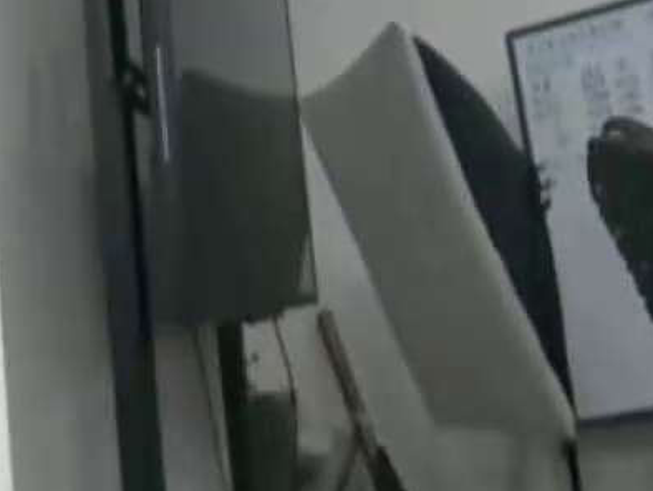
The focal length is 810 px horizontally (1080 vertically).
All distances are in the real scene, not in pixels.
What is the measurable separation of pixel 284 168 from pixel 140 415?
18.69 inches

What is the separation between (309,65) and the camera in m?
2.76

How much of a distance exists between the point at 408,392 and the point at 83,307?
1947 mm

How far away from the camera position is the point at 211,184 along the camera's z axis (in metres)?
0.81

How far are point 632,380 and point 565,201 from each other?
41.1cm

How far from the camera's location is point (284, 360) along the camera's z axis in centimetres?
231.8

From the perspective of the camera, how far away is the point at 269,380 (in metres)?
2.21

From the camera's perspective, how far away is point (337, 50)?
273.0cm

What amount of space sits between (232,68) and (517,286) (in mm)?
798

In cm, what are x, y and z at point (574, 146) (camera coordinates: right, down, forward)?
(70.3, -22.3, 245.0)

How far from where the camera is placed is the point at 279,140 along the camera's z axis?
4.047 feet

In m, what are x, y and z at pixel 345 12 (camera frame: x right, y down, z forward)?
(0.061, -0.599, 2.729)

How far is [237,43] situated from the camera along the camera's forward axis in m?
1.01

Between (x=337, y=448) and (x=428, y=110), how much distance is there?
1.07 meters

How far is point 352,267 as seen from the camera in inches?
109.52

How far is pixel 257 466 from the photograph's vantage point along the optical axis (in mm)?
1725

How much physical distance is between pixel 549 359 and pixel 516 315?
0.331ft

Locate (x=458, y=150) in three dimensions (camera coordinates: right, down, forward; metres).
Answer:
(0.231, -0.133, 1.492)
